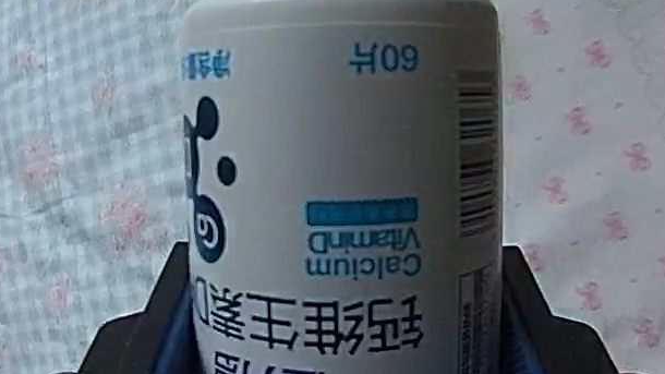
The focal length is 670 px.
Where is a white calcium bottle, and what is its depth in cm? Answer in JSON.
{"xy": [338, 103], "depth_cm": 7.8}
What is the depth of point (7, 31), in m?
0.541
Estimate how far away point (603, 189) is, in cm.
33.3
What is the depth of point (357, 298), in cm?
7.9
